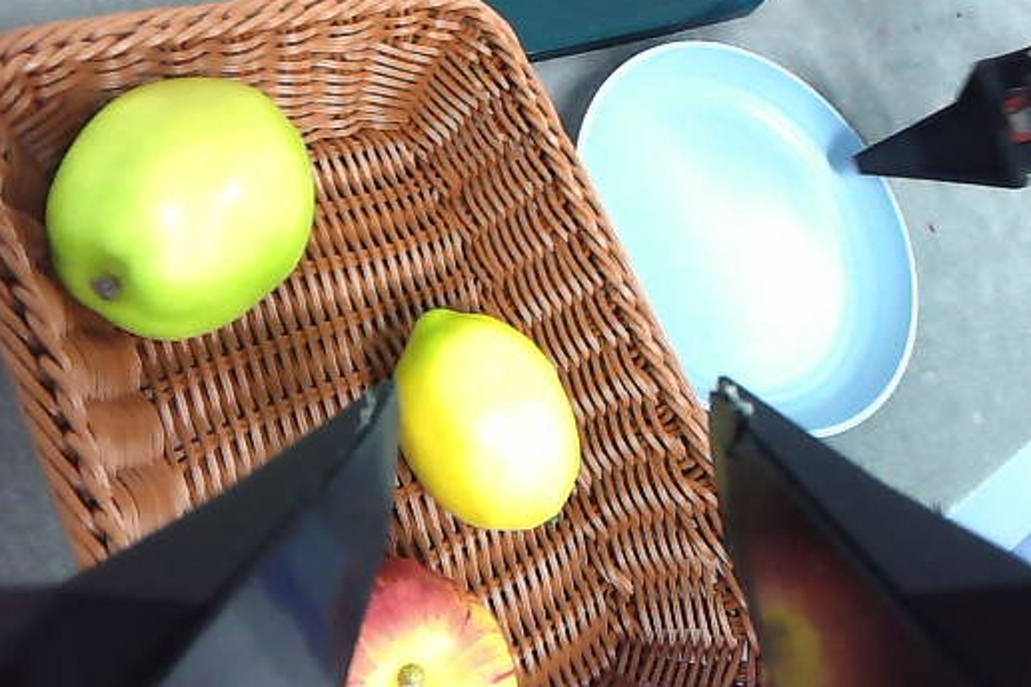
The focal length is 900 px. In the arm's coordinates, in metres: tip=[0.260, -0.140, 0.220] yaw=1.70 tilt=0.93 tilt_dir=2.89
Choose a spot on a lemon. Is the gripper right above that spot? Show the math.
Lemon: at (486, 416)
Spot straight below the gripper: (278, 578)
Error right in the picture ≈ 0.047 m
Error up in the picture ≈ 0.043 m
Picture right, in the arm's axes = (cos(yaw), sin(yaw)) = (cos(1.70), sin(1.70)) = (-0.129, 0.992)
Picture up, in the arm's axes = (-sin(yaw), cos(yaw)) = (-0.992, -0.129)
Move = error right * picture right + error up * picture up = 0.047 * (-0.129, 0.992) + 0.043 * (-0.992, -0.129) = (-0.049, 0.041) m
Target = tip + move = (0.260, -0.140) + (-0.049, 0.041) = (0.211, -0.099) m
Distance to move = sqrt((-0.049)^2 + 0.041^2) = 0.064 m
Lined up (within 0.02 m)? 0.064 >= 0.02, so no
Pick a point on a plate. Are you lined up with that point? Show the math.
Plate: at (762, 246)
Spot straight below the gripper: (278, 578)
Error right in the picture ≈ 0.222 m
Error up in the picture ≈ 0.169 m
Picture right, in the arm's axes = (cos(yaw), sin(yaw)) = (cos(1.70), sin(1.70)) = (-0.129, 0.992)
Picture up, in the arm's axes = (-sin(yaw), cos(yaw)) = (-0.992, -0.129)
Move = error right * picture right + error up * picture up = 0.222 * (-0.129, 0.992) + 0.169 * (-0.992, -0.129) = (-0.196, 0.198) m
Target = tip + move = (0.260, -0.140) + (-0.196, 0.198) = (0.064, 0.058) m
Distance to move = sqrt((-0.196)^2 + 0.198^2) = 0.279 m
Lined up (within 0.02 m)? 0.279 >= 0.02, so no
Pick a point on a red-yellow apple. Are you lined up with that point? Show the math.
Red-yellow apple: at (426, 656)
Spot straight below the gripper: (278, 578)
Error right in the picture ≈ 0.027 m
Error up in the picture ≈ -0.027 m
Picture right, in the arm's axes = (cos(yaw), sin(yaw)) = (cos(1.70), sin(1.70)) = (-0.129, 0.992)
Picture up, in the arm's axes = (-sin(yaw), cos(yaw)) = (-0.992, -0.129)
Move = error right * picture right + error up * picture up = 0.027 * (-0.129, 0.992) + (-0.027) * (-0.992, -0.129) = (0.023, 0.030) m
Target = tip + move = (0.260, -0.140) + (0.023, 0.030) = (0.283, -0.110) m
Distance to move = sqrt(0.023^2 + 0.030^2) = 0.038 m
Lined up (within 0.02 m)? 0.038 >= 0.02, so no
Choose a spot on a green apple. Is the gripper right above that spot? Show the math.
Green apple: at (182, 206)
Spot straight below the gripper: (278, 578)
Error right in the picture ≈ -0.053 m
Error up in the picture ≈ 0.087 m
Picture right, in the arm's axes = (cos(yaw), sin(yaw)) = (cos(1.70), sin(1.70)) = (-0.129, 0.992)
Picture up, in the arm's axes = (-sin(yaw), cos(yaw)) = (-0.992, -0.129)
Move = error right * picture right + error up * picture up = -0.053 * (-0.129, 0.992) + 0.087 * (-0.992, -0.129) = (-0.079, -0.064) m
Target = tip + move = (0.260, -0.140) + (-0.079, -0.064) = (0.181, -0.204) m
Distance to move = sqrt((-0.079)^2 + (-0.064)^2) = 0.102 m
Lined up (within 0.02 m)? 0.102 >= 0.02, so no
